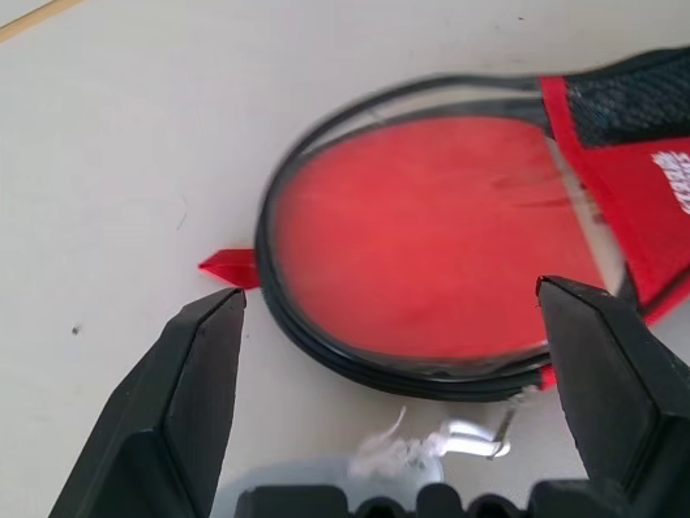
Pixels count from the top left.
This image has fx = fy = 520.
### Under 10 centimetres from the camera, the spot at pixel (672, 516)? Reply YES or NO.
YES

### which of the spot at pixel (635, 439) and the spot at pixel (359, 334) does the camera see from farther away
The spot at pixel (359, 334)

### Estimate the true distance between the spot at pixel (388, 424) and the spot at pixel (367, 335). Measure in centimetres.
About 4 centimetres

